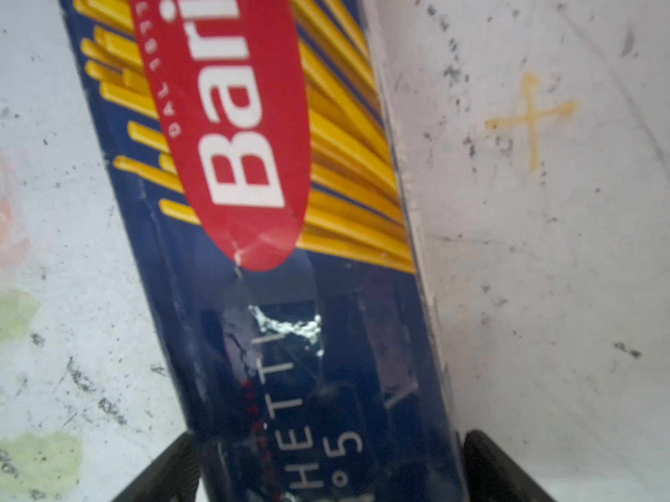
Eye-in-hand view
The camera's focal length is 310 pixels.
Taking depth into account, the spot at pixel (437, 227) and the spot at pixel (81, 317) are 13 cm apart.
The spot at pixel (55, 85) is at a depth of 11 cm.
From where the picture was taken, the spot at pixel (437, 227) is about 10 cm away.
